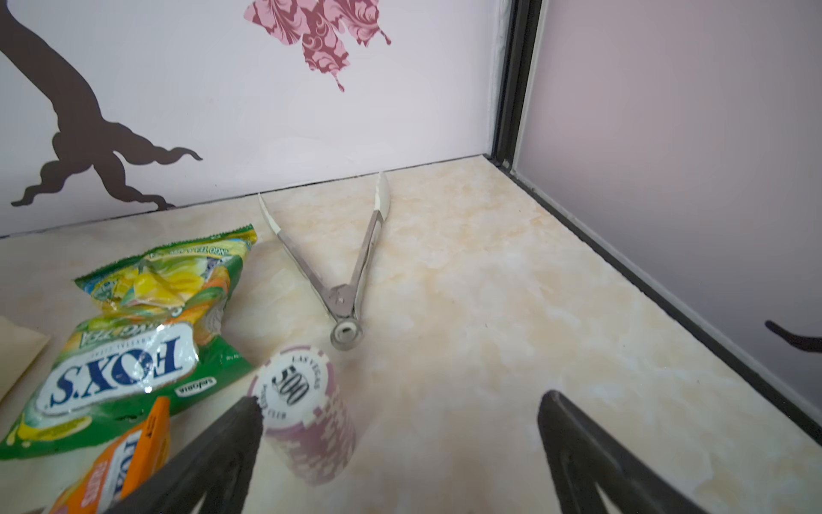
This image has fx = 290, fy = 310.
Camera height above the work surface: 0.198m.
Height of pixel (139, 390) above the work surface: 0.031m.
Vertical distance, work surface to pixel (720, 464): 0.000m.
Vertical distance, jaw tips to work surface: 0.100m.
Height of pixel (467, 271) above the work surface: 0.000m.
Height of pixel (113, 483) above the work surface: 0.038m.
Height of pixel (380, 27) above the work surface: 0.174m.
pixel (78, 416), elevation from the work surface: 0.024m.
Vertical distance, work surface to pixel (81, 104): 0.127m.
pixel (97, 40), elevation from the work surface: 0.187m.
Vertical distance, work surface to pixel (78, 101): 0.130m.
